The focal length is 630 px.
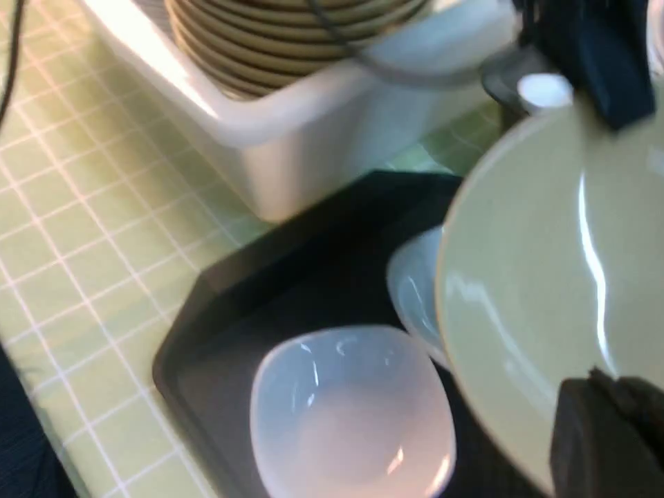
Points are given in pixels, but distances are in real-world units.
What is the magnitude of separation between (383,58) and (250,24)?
0.317ft

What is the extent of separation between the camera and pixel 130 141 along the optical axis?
23.28 inches

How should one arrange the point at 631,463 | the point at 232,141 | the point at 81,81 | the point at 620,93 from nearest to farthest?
the point at 631,463, the point at 620,93, the point at 232,141, the point at 81,81

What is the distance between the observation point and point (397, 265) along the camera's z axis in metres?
0.478

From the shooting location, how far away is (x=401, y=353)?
43.3 cm

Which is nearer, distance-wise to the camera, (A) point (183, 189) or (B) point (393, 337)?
(B) point (393, 337)

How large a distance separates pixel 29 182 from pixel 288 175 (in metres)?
0.243

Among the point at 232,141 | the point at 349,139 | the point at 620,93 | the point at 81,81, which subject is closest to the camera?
the point at 620,93

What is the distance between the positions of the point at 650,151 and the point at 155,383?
343 mm

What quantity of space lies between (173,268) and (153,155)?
128mm

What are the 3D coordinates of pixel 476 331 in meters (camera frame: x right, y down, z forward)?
(0.063, 0.036, 0.270)

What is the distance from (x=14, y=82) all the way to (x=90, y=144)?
0.124 metres

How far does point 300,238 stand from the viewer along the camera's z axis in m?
0.487

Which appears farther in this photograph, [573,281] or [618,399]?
[573,281]

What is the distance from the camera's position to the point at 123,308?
0.488 meters

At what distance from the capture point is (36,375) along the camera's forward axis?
17.98 inches

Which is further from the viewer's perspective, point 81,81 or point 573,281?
point 81,81

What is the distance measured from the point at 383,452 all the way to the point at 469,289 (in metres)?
0.186

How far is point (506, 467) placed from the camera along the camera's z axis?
0.409m

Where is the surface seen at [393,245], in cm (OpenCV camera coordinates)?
(5.1, -0.3, 51.8)

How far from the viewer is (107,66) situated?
653 millimetres

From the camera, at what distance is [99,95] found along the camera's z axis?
62.8cm

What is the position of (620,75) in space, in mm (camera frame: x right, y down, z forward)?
(132, -80, 283)
